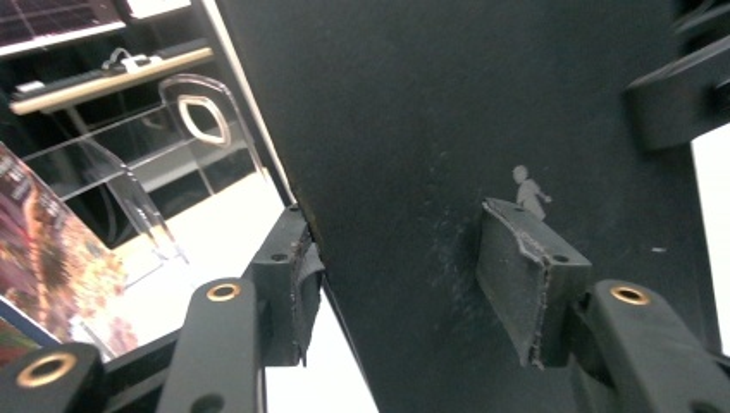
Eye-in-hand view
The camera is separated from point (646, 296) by 0.06 m.
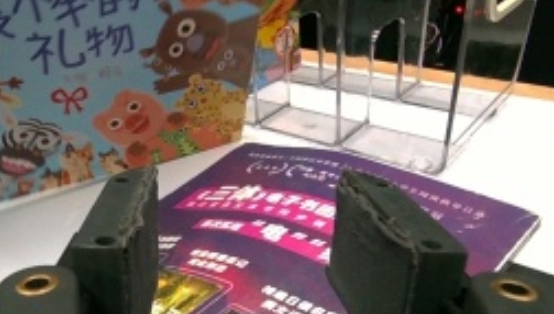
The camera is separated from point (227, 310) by 0.18 m.
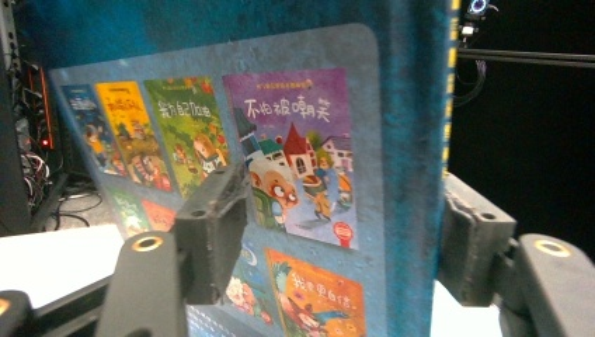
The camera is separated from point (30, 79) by 1.49 m.
